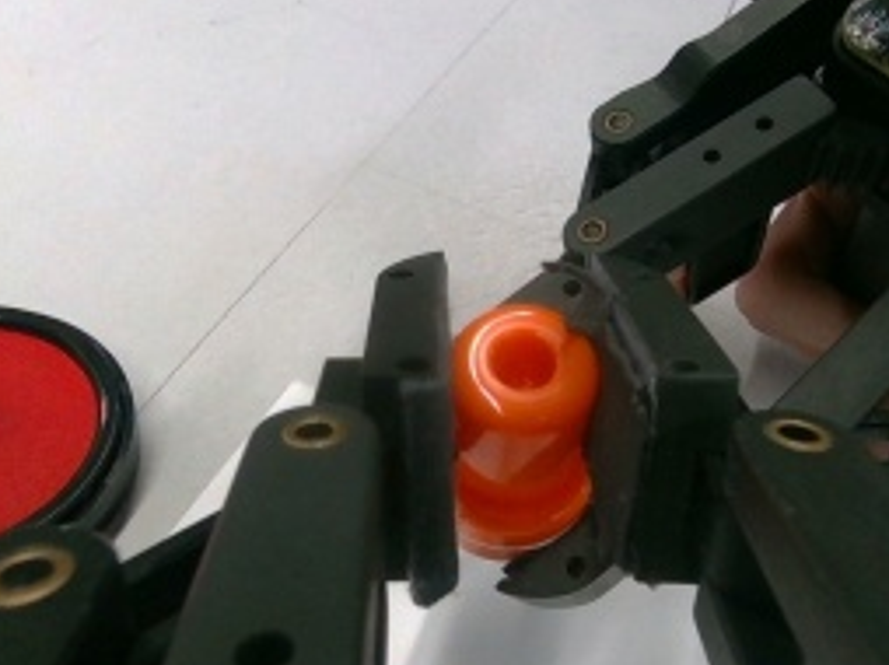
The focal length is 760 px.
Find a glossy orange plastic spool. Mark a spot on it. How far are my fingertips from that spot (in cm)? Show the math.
Where the fingertips would meet: at (495, 362), depth ≈ 10.8 cm
Glossy orange plastic spool: at (526, 376), depth ≈ 10.3 cm
Forward = object depth − fingertip depth = 10.3 − 10.8 = -0.5 cm
Right of the fingertips ≈ 0.4 cm
Down from the fingertips ≈ 0.2 cm
Straight-line distance = √(forward² + right² + down²) = √((-0.5)² + 0.4² + 0.2²) = 0.7 cm
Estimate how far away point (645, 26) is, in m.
0.35
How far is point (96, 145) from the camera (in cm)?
23.0
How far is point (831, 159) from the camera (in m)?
0.13
